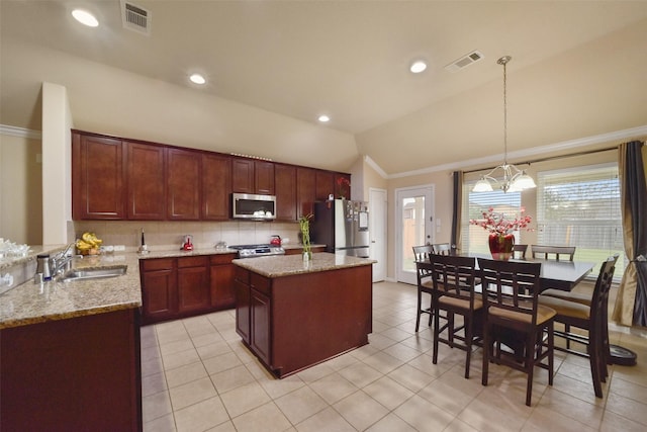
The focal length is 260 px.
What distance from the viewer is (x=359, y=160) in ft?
17.7

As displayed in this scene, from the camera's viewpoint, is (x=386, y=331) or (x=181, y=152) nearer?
(x=386, y=331)

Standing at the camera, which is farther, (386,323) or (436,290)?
(386,323)

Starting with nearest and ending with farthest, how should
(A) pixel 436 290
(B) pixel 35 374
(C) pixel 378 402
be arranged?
1. (B) pixel 35 374
2. (C) pixel 378 402
3. (A) pixel 436 290

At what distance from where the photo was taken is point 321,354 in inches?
96.1

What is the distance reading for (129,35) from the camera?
2285mm

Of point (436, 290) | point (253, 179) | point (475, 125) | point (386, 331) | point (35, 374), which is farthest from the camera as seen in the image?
point (253, 179)

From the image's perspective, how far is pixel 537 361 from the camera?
76.7 inches

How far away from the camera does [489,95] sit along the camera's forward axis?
3.23 meters

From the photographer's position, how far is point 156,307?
10.9 ft

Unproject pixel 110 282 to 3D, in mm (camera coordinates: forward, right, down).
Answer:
(1749, -1418, 445)

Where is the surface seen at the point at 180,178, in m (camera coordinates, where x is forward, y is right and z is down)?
(3.79, -2.07, -0.54)

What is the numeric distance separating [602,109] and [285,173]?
4.27 meters

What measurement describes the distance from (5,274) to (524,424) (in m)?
3.24

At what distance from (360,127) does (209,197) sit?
271 cm

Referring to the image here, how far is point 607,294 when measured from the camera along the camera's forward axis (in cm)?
225

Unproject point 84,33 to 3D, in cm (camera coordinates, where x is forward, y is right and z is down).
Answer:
(228, -207, -158)

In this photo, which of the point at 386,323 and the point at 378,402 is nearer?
the point at 378,402

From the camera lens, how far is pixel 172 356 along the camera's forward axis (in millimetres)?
2555

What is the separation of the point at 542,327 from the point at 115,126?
5.01 m

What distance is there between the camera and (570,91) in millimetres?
2908

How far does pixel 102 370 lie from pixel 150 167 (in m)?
3.04

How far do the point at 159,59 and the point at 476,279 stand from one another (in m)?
3.87
